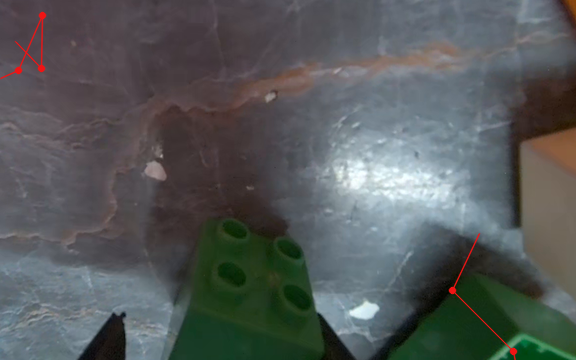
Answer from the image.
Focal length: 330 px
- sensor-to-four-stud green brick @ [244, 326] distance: 7.6 cm
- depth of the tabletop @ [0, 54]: 7.0 cm
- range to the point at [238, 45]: 7.7 cm
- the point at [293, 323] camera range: 8.1 cm
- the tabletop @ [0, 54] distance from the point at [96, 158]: 3.6 cm
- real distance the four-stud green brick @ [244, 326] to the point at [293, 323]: 1.2 cm
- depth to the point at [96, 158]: 8.7 cm
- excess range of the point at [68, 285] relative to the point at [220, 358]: 2.7 cm
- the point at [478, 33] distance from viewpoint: 8.3 cm
